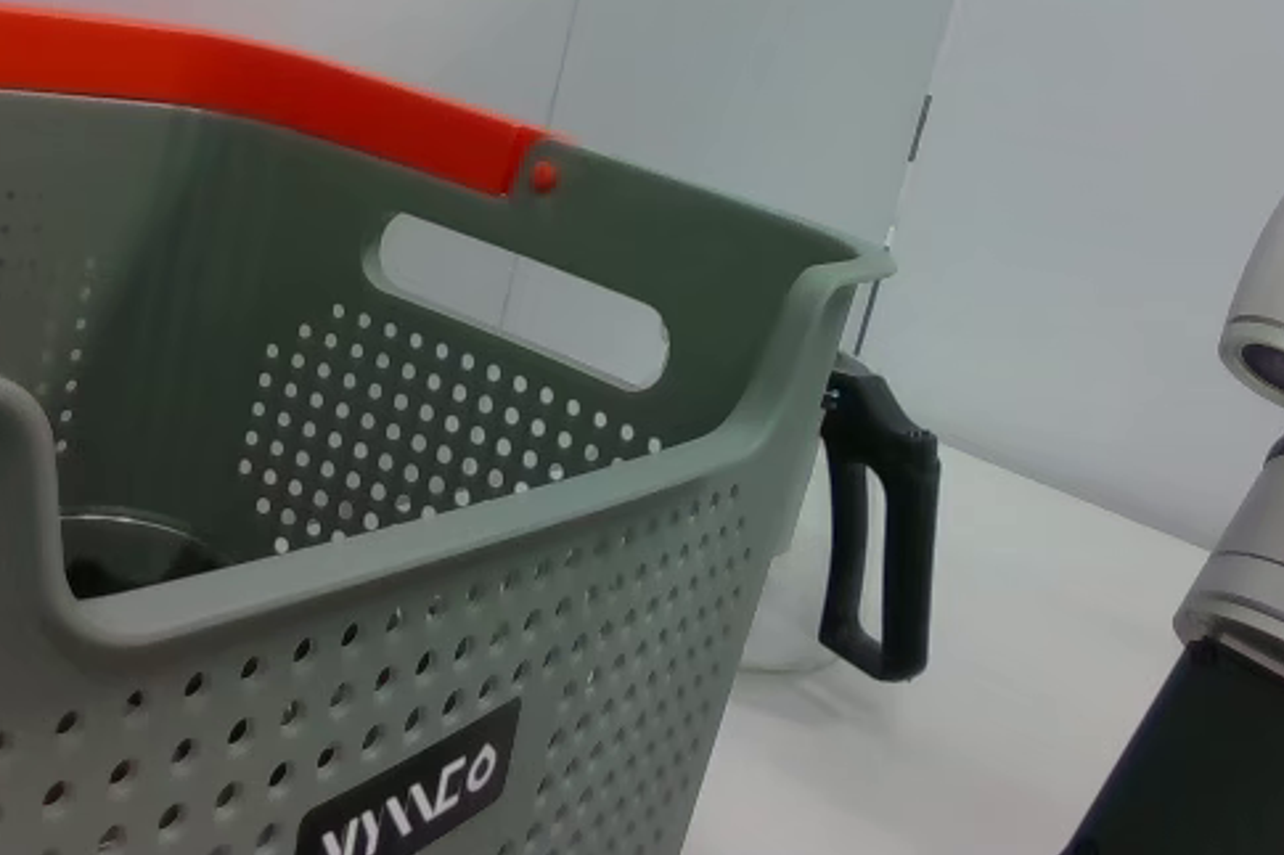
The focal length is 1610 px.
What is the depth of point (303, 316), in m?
0.517
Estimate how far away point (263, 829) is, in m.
0.246
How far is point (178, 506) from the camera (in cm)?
52.3
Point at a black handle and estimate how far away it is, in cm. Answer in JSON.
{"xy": [867, 430], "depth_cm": 58.3}
